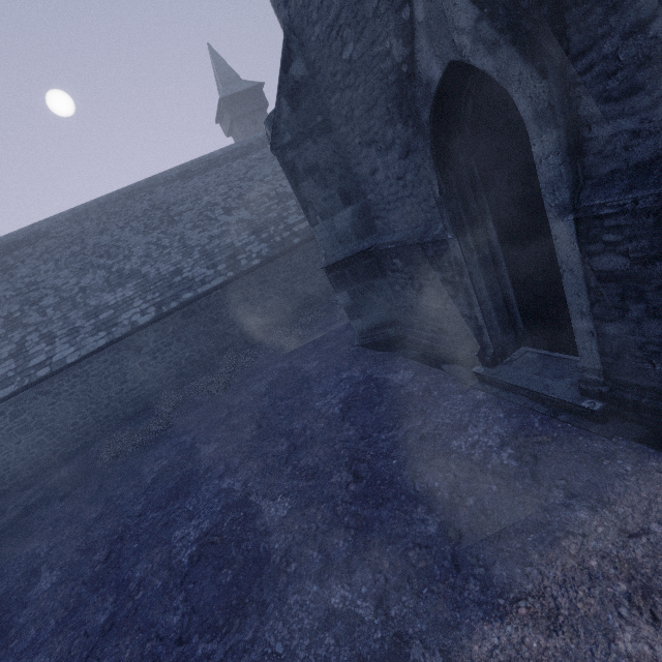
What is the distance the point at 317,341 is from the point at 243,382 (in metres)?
2.68

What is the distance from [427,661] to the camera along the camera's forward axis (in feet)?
8.76

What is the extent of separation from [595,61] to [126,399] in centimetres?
1510

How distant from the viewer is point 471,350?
5.55 meters

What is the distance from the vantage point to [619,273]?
3.10 m

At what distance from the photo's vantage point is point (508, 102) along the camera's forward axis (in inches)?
144

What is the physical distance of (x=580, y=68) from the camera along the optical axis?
277 centimetres

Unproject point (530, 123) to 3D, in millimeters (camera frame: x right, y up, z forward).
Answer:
(1848, 1925, 3072)

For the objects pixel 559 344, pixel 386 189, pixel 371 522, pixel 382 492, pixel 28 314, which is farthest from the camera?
pixel 28 314

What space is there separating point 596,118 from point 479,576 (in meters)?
4.19

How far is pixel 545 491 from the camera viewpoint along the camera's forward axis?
135 inches

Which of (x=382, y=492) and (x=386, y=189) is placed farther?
(x=386, y=189)

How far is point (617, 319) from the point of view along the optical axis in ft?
10.9

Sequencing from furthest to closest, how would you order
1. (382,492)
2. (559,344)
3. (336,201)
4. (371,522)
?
(336,201), (559,344), (382,492), (371,522)

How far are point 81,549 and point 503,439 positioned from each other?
7.78m

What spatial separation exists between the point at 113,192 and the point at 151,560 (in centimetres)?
1802

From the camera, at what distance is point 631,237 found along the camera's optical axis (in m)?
2.87

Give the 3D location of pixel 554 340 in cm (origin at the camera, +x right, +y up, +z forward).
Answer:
(326, -14, 482)

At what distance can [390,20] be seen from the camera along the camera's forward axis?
4.02 meters

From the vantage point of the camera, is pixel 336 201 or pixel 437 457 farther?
pixel 336 201

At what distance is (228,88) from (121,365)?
89.2ft

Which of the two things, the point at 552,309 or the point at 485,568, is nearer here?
the point at 485,568

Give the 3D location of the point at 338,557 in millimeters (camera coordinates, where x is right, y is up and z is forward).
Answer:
(89, -2605, 3814)
